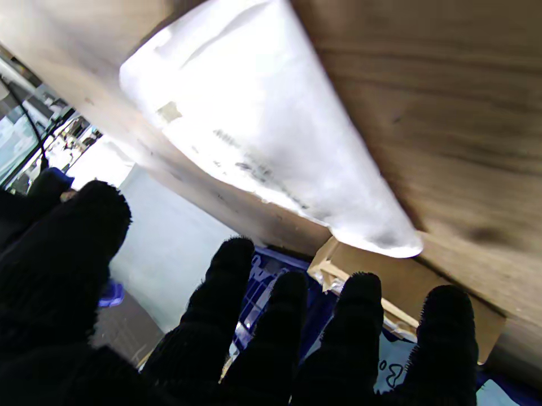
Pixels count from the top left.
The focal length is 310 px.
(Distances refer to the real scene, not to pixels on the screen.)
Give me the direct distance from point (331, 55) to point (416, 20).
3.1 cm

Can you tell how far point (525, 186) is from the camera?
9.7 cm

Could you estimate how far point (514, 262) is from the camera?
13.4 cm

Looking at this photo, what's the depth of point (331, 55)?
10.4 cm

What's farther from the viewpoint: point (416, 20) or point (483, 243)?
Point (483, 243)

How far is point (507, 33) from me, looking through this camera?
6.7 cm

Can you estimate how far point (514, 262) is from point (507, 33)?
10.5 cm

